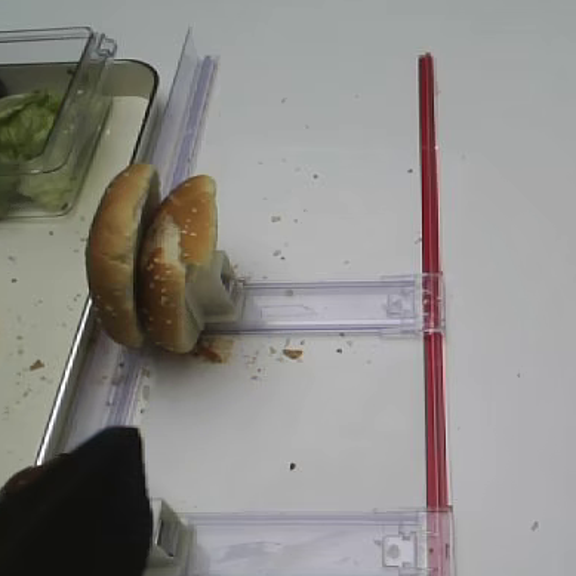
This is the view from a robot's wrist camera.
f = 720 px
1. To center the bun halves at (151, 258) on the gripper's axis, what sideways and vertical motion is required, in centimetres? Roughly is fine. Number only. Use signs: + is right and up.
[-11, -4]
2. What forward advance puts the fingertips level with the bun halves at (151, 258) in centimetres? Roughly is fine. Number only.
22
